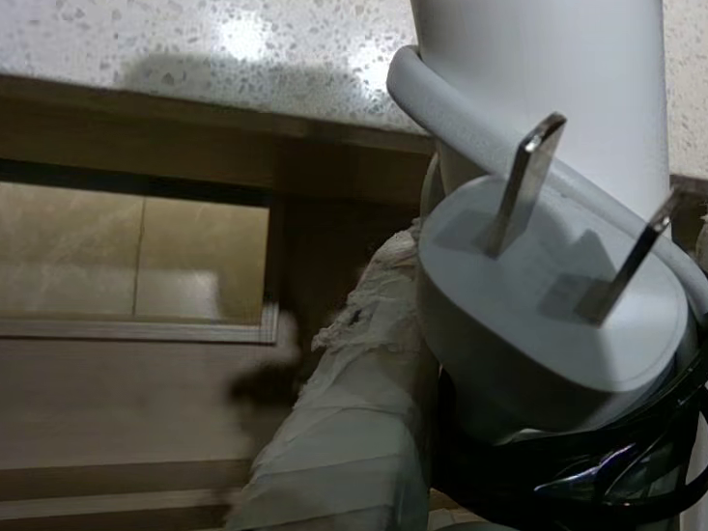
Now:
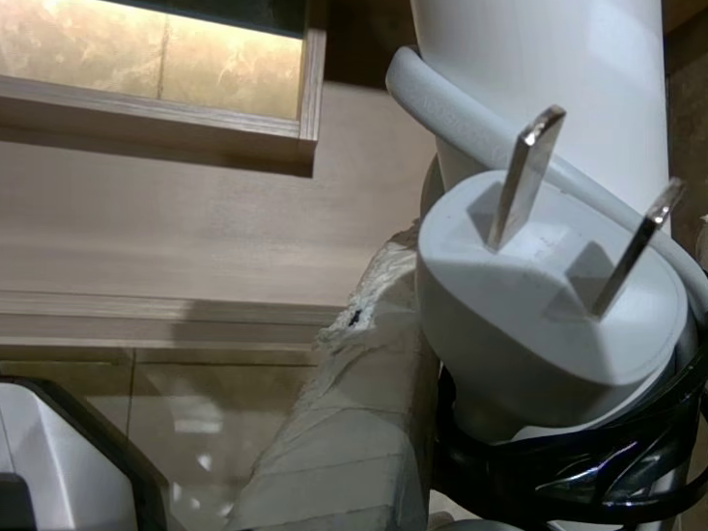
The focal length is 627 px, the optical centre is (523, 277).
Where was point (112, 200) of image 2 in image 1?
[104, 398]
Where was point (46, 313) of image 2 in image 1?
out of view
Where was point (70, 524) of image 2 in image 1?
out of view
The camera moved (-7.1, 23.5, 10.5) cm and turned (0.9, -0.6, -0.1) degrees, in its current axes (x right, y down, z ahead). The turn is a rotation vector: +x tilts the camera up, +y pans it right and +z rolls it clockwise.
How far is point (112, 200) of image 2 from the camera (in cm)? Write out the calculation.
Same point in image 1: (104, 398)
Lens distortion: small
With the camera's turn undone = (104, 398) rotated by (-0.9, 0.6, 0.1) degrees = (112, 407)
Parallax in y = 407 − 200 = 207 px
Pixels from centre = 407 − 277 = 130 px
Depth = (focal length × move down − pixels from centre × move ahead) / parallax = (627 × 23.5 − 130 × 10.5) / 207 = (14734.5 − 1365) / 207 = 13369.5 / 207 = 64.6 cm
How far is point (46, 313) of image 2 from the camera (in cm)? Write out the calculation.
Same point in image 1: out of view, so can't triangulate
Depth by eye ≈ 51.4 cm
